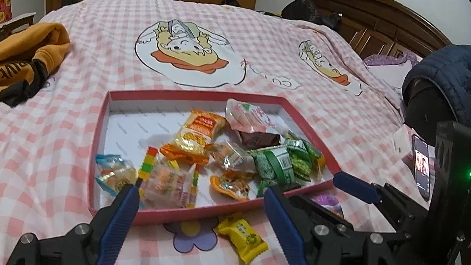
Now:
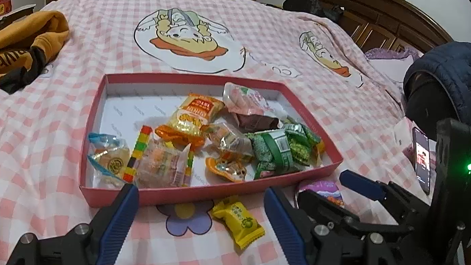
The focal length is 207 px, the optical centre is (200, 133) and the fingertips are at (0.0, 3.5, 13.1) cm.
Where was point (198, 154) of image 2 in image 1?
[202, 172]
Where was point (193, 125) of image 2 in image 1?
[197, 144]
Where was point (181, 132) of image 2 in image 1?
[185, 151]
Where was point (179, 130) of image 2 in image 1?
[184, 149]
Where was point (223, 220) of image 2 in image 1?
[228, 236]
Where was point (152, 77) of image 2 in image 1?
[155, 94]
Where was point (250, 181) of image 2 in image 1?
[253, 199]
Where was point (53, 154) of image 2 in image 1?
[59, 173]
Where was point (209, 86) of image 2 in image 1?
[211, 102]
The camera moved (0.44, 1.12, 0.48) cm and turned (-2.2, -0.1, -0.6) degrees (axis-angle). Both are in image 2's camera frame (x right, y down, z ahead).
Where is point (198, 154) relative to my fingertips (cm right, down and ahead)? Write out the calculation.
In image 1: (202, 172)
Lens distortion: small
Corrected for the turn = (202, 172) rotated by (2.2, 0.1, 0.6) degrees = (202, 164)
Disparity in y = 164 − 154 = 10 px
Pixels from centre = 164 − 133 = 31 px
Depth = (focal length × move down − pixels from centre × move ahead) ÷ disparity = (207 × 1.12 − 31 × 0.48) ÷ 10 = (231.84 − 14.88) ÷ 10 = 216.96 ÷ 10 = 21.7 cm
Right of the camera = (x − centre x) × depth ÷ focal length = (198 − 200) × 21.7 ÷ 207 = -0.2 cm
Down from the camera = (y − centre y) × depth ÷ focal length = (154 − 133) × 21.7 ÷ 207 = 2.2 cm
From the fingertips = (right, down, depth) − fingertips = (-0.2, 2.2, 21.7) − (0.0, 3.5, 13.1) = (-0.2, -1.3, 8.6) cm
Would closing now pinch that exact spot? no
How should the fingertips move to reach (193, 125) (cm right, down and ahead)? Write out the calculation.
In image 1: (197, 144)
Lens distortion: small
Corrected for the turn = (197, 144) rotated by (2.2, 0.1, 0.6) degrees = (197, 136)
Disparity in y = 136 − 125 = 11 px
Pixels from centre = 136 − 133 = 3 px
Depth = (focal length × move down − pixels from centre × move ahead) ÷ disparity = (207 × 1.12 − 3 × 0.48) ÷ 11 = (231.84 − 1.44) ÷ 11 = 230.4 ÷ 11 = 20.9 cm
Right of the camera = (x − centre x) × depth ÷ focal length = (193 − 200) × 20.9 ÷ 207 = -0.7 cm
Down from the camera = (y − centre y) × depth ÷ focal length = (125 − 133) × 20.9 ÷ 207 = -0.8 cm
From the fingertips = (right, down, depth) − fingertips = (-0.7, -0.8, 20.9) − (0.0, 3.5, 13.1) = (-0.7, -4.3, 7.8) cm
Would closing now pinch that exact spot? no
